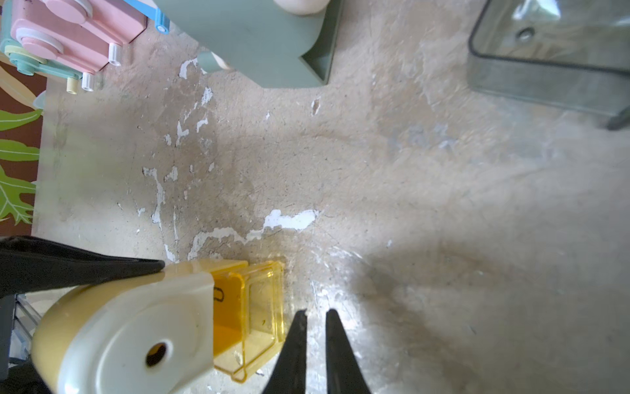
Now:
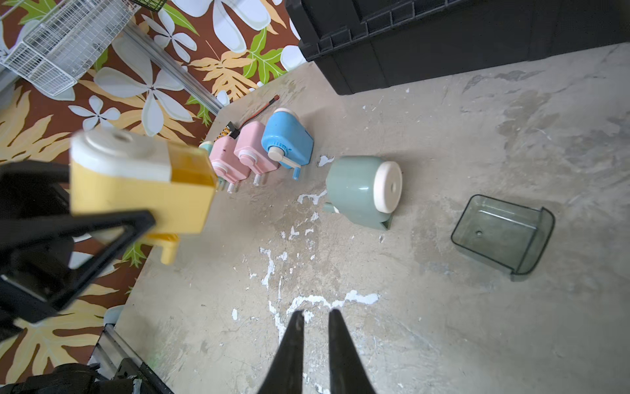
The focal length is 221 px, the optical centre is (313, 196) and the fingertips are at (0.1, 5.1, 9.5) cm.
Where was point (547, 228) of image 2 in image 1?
out of view
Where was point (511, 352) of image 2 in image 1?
[585, 288]
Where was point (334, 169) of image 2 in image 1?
out of view
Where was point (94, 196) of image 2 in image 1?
out of view
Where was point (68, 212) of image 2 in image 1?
out of view
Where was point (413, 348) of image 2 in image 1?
[377, 294]
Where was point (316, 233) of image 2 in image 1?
[212, 124]
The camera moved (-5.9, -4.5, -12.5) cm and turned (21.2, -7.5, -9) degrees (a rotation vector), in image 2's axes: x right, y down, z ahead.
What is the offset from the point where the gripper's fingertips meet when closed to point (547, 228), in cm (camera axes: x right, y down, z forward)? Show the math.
Same point in image 1: out of view, so can't triangulate
Estimated depth ≈ 18.7 cm
Right of the camera ≈ 19.9 cm
Down from the camera ≈ 2.5 cm
Offset = (right, down, depth) − fingertips = (19.9, 2.5, 18.7) − (0.1, 5.1, 9.5) = (19.8, -2.6, 9.2) cm
Between the fingers? no
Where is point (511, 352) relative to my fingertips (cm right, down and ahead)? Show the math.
Same point in image 1: (585, 288)
Lens distortion: small
With the camera's turn undone = (585, 288) rotated by (-21.2, 7.5, 9) degrees = (776, 539)
Disparity in x = 776 − 511 = 265 px
Pixels from centre = 776 − 313 = 463 px
Depth = (focal length × move right − pixels from centre × move ahead) ÷ disparity = (221 × (-5.9) − 463 × (-12.5)) ÷ 265 = (-1303.9 − (-5787.5)) ÷ 265 = 4483.6 ÷ 265 = 16.9 cm
Right of the camera ≈ 15.2 cm
Down from the camera ≈ 11.2 cm
Offset = (right, down, depth) − fingertips = (15.2, 11.2, 16.9) − (0.1, 5.1, 9.5) = (15.1, 6.1, 7.4) cm
Between the fingers? no
